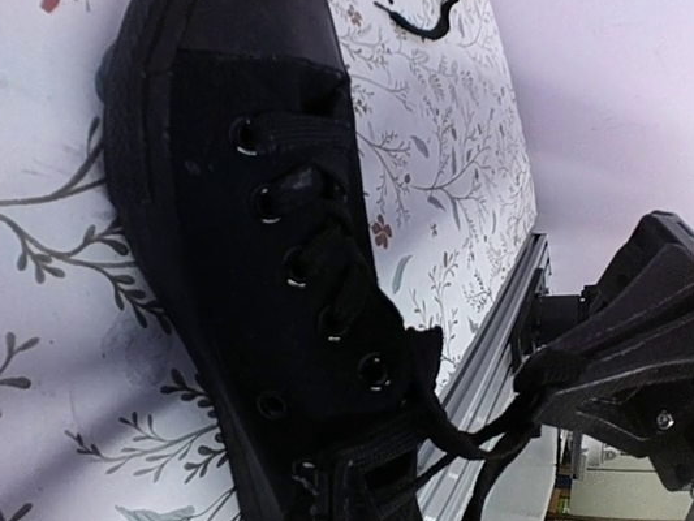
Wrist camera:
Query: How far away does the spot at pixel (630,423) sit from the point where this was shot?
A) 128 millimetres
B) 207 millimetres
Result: A) 128 millimetres
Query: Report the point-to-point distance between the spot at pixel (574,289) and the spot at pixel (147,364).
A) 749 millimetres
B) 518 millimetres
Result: A) 749 millimetres
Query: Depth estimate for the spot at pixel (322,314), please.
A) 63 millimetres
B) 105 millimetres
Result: B) 105 millimetres
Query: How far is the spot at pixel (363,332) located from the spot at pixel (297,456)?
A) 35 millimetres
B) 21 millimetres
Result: A) 35 millimetres
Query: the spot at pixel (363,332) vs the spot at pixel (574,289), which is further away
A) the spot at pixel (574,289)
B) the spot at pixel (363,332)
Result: A) the spot at pixel (574,289)
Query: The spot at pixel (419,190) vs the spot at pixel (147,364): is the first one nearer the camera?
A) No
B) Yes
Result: A) No
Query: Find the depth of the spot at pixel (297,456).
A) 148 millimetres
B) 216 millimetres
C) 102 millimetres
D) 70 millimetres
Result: C) 102 millimetres
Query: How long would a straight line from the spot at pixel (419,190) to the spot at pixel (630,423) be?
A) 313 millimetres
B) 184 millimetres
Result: B) 184 millimetres
